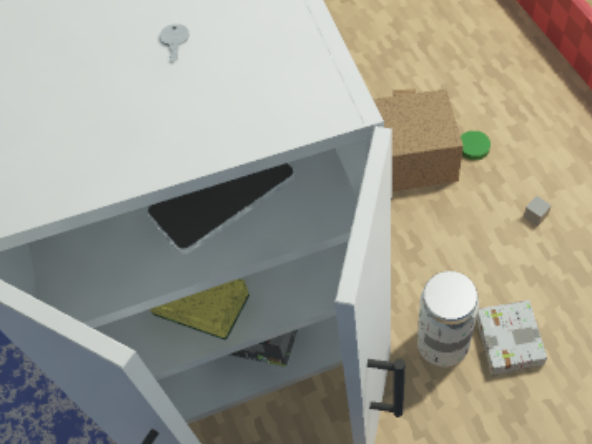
For this photo, is pixel [539, 358] or the phone @ [215, 207] closer to the camera?
the phone @ [215, 207]
Camera distance of pixel [424, 323]? Round it.
37 in
Distance of the cap @ [474, 145] relative to the box @ [421, 138]? Round it.
5 in
Please give distance of pixel [85, 238] from the phone @ [215, 207]. Round it.
5 in
